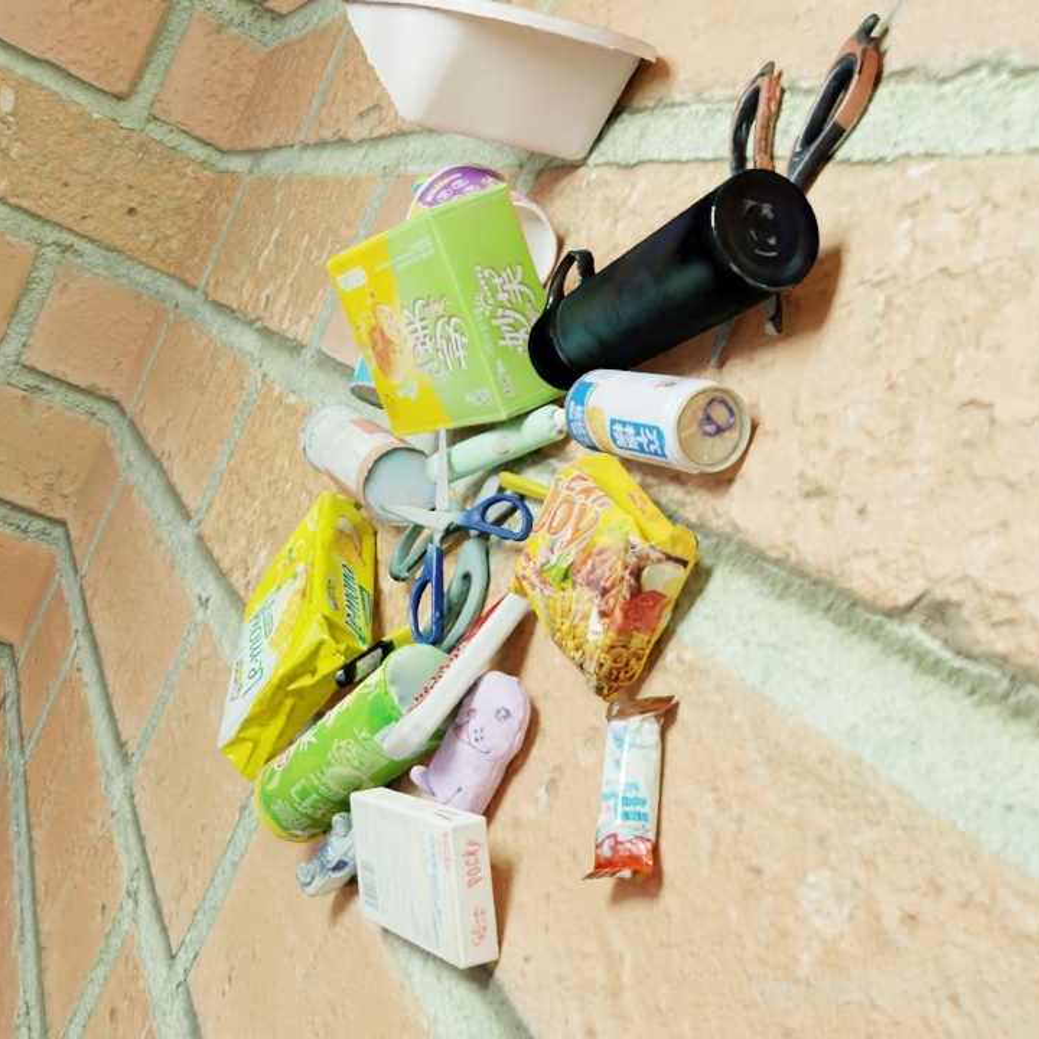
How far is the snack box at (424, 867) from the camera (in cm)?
83.9
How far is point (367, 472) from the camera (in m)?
1.145
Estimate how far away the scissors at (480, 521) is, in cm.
97.1
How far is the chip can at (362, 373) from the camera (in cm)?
121.7
